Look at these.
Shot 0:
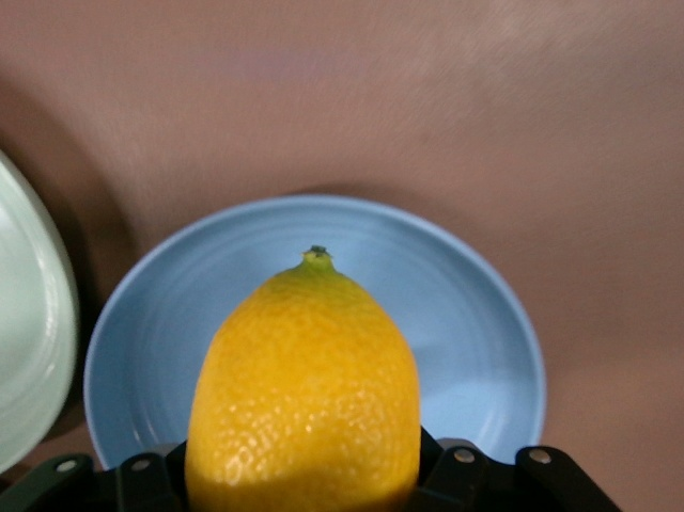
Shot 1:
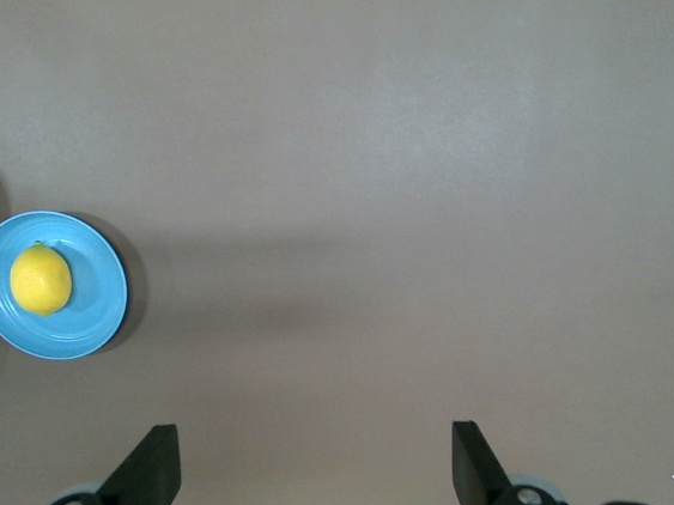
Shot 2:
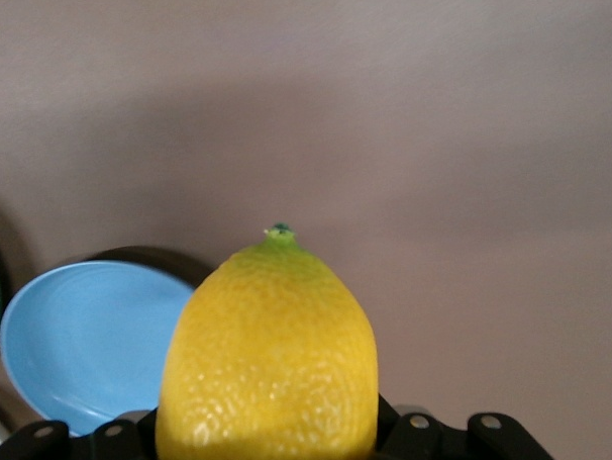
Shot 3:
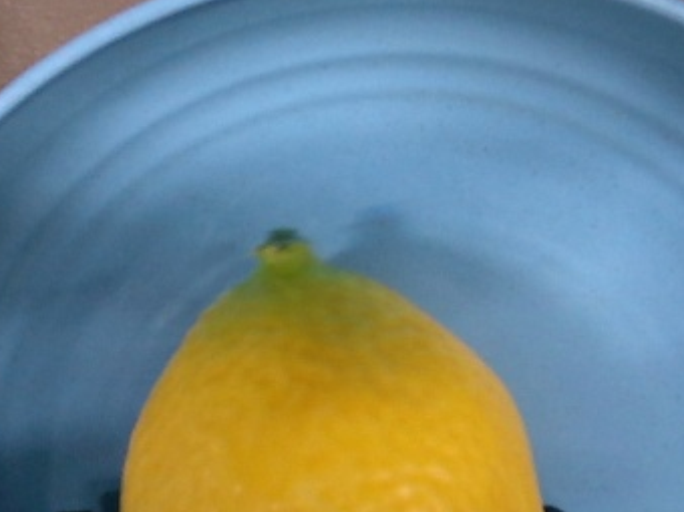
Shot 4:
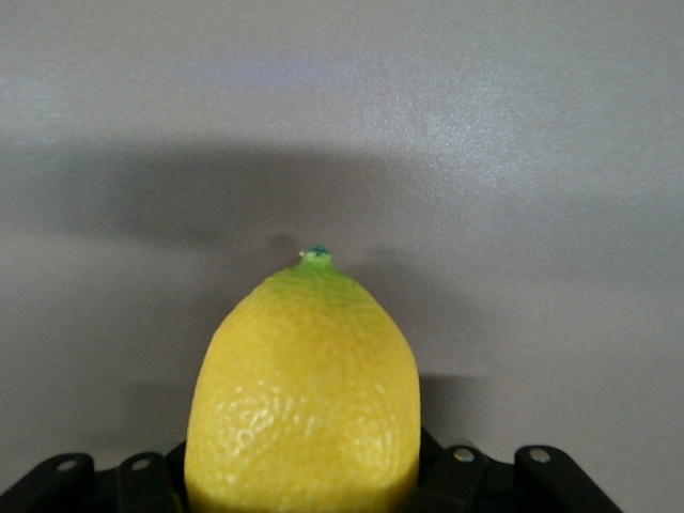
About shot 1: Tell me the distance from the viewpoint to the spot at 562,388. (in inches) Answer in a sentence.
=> The image puts the spot at 562,388 at a depth of 24.5 inches.
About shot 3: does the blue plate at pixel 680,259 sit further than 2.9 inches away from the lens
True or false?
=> True.
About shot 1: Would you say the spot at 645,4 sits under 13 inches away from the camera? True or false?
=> False.
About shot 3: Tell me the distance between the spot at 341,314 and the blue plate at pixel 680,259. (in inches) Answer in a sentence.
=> The vector from the spot at 341,314 to the blue plate at pixel 680,259 has a length of 2.3 inches.
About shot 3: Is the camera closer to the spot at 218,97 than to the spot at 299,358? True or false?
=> False.
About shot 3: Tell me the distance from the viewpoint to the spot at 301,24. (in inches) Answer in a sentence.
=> The spot at 301,24 has a depth from the camera of 4.5 inches.
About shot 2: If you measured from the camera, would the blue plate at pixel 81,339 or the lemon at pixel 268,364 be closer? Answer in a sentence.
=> In the depth comparison of the blue plate at pixel 81,339 and the lemon at pixel 268,364, the closer one is the lemon.
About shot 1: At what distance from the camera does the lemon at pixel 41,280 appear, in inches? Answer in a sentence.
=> The scene depth at the lemon at pixel 41,280 is 22.3 inches.
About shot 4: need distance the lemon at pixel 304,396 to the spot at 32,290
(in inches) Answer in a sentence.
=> The estimated distance from the spot at 32,290 to the lemon at pixel 304,396 is 4.8 inches.
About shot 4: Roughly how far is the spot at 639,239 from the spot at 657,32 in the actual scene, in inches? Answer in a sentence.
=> The distance of the spot at 639,239 from the spot at 657,32 is about 2.6 inches.
